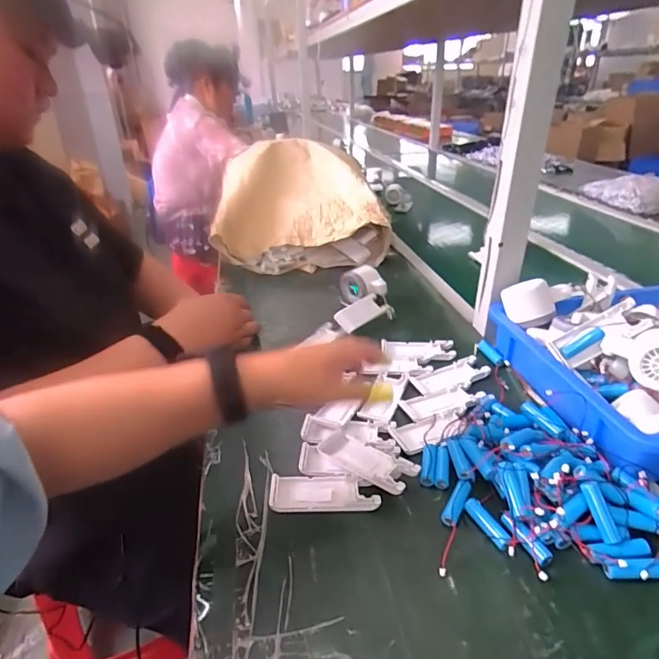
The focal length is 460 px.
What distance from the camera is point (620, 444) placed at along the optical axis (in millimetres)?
429

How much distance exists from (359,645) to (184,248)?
1.641m

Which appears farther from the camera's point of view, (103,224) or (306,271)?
(306,271)

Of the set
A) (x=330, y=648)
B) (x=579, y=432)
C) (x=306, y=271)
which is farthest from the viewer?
(x=306, y=271)

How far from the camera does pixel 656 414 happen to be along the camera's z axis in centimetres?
41.9

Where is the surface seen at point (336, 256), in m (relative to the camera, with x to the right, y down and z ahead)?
(0.014, -0.154, 0.964)

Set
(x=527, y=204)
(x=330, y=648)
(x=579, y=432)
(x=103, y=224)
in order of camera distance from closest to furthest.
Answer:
(x=330, y=648), (x=579, y=432), (x=527, y=204), (x=103, y=224)

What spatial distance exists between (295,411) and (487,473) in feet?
0.772

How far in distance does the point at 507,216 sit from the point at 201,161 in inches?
55.12

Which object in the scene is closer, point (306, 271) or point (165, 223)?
point (306, 271)

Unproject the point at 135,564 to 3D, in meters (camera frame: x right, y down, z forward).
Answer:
(-0.243, 0.295, 0.570)

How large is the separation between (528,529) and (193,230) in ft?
5.408

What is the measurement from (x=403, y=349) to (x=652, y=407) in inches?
12.45

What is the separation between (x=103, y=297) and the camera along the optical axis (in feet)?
2.242

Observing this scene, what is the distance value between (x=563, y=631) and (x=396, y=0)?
3.937ft

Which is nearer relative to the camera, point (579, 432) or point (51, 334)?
point (579, 432)

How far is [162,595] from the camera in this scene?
0.571m

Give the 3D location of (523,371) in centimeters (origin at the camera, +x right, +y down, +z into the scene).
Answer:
(24.7, 5.4, 57.9)

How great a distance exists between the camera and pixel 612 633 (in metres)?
0.339

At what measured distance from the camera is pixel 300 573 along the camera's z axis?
381 millimetres

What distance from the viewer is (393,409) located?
1.834 feet

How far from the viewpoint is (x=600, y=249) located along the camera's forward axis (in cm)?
136.3

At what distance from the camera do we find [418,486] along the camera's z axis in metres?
0.457
